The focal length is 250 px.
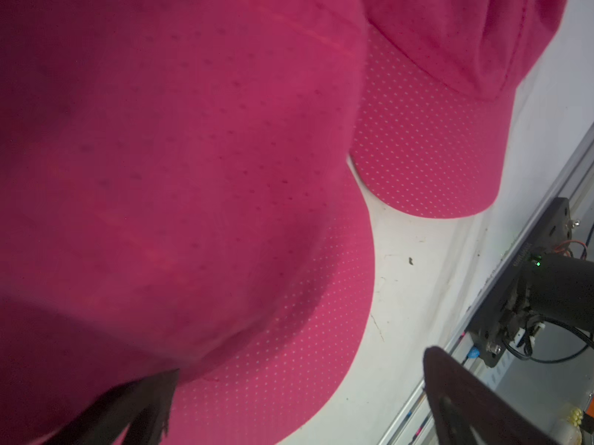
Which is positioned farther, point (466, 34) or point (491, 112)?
point (491, 112)

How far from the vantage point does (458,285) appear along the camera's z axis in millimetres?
224

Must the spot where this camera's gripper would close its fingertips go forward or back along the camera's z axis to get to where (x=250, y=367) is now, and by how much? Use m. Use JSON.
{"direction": "forward", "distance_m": 0.041}

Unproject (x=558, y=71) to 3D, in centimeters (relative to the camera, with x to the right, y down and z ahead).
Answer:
(26.9, -14.5, 24.8)

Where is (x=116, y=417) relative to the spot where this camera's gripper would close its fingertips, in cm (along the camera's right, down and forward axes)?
(-4.9, -0.2, -3.0)

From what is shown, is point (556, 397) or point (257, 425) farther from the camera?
point (556, 397)

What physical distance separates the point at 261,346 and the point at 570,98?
40.4cm

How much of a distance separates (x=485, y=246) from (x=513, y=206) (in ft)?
0.187

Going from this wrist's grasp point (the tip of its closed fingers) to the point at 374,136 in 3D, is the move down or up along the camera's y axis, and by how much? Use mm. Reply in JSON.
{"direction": "up", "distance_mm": 96}

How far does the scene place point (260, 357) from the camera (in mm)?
138

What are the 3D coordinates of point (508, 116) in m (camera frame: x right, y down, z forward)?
(0.146, -0.069, 0.168)

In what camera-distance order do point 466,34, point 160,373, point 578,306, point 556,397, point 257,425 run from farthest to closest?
point 556,397, point 578,306, point 257,425, point 466,34, point 160,373

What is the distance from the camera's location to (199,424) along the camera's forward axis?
128 millimetres

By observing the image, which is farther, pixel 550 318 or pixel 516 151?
pixel 550 318

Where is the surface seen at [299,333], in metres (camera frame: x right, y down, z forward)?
(0.001, 0.061, 0.147)

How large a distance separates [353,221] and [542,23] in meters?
0.153

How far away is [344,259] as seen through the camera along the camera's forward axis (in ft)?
0.499

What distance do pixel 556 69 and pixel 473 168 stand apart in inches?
8.13

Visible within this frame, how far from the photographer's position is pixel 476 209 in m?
0.169

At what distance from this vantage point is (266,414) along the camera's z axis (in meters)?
0.146

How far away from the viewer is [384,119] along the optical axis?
13.9 centimetres

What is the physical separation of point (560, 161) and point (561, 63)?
0.101 metres

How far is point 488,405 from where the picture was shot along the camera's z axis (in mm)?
66

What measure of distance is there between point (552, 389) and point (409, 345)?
407mm

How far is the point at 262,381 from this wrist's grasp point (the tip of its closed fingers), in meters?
0.061

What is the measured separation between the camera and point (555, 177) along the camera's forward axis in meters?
0.286

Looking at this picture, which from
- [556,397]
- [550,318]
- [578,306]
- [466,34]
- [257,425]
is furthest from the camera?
[556,397]
